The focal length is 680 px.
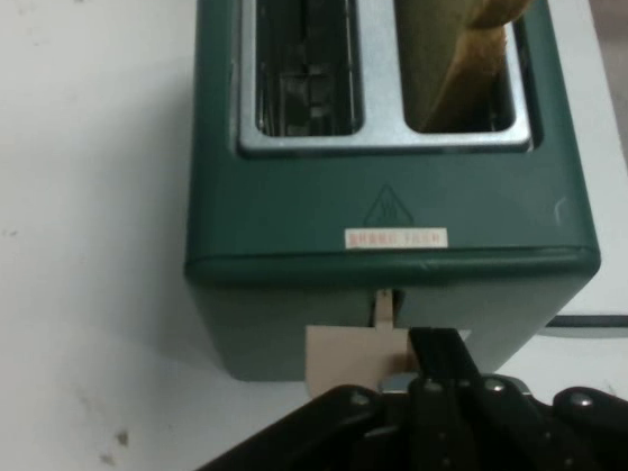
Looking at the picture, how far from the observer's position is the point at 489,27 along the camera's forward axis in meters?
0.214

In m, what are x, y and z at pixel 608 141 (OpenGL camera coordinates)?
(0.171, 0.055, -0.398)

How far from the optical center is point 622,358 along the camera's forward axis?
346 mm

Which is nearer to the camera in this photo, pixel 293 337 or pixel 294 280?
pixel 294 280

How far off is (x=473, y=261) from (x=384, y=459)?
83mm

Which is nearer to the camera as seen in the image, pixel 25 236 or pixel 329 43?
pixel 329 43

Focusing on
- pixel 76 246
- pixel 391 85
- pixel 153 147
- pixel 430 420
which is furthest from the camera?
pixel 153 147

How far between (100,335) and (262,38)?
0.605ft

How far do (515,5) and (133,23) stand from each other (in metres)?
0.292

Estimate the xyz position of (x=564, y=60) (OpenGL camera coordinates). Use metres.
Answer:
(0.154, 0.108, -0.422)

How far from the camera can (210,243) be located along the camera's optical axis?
0.200 m

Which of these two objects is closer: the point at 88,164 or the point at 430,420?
the point at 430,420

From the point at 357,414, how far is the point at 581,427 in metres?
0.043

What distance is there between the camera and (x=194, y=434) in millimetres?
329

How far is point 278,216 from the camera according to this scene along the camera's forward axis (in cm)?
20.3

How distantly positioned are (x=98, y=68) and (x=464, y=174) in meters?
0.288

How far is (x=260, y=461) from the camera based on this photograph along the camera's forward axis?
11.4 cm

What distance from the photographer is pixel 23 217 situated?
37.7 centimetres

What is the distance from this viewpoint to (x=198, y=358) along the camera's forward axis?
344mm

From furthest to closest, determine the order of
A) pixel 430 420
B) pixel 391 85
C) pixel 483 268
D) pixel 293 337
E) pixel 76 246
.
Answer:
1. pixel 76 246
2. pixel 293 337
3. pixel 391 85
4. pixel 483 268
5. pixel 430 420

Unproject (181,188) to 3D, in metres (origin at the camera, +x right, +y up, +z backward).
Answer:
(-0.075, 0.027, -0.385)

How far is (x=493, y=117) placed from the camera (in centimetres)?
23.2

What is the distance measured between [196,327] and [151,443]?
0.060m
